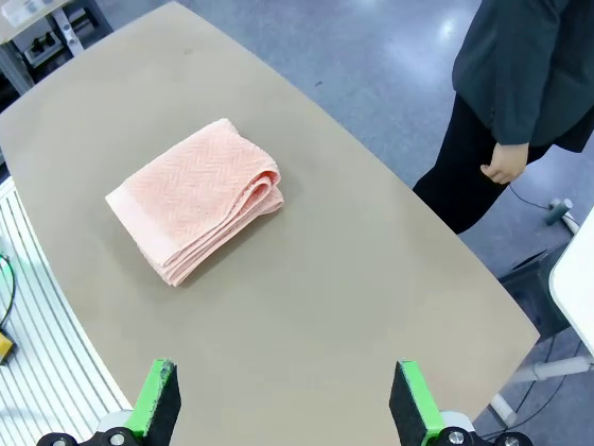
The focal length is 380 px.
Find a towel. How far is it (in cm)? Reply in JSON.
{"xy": [195, 195], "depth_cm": 59.7}
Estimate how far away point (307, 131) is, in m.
0.70
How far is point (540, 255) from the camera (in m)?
1.19
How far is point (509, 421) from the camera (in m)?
1.29
